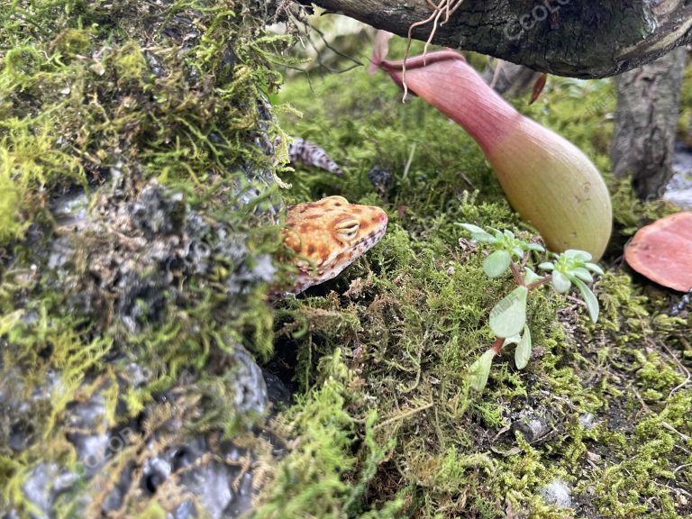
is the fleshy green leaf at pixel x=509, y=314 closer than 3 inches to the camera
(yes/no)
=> no
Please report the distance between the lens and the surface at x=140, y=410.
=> 15.1 centimeters
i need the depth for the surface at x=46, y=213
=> 16.0 centimeters
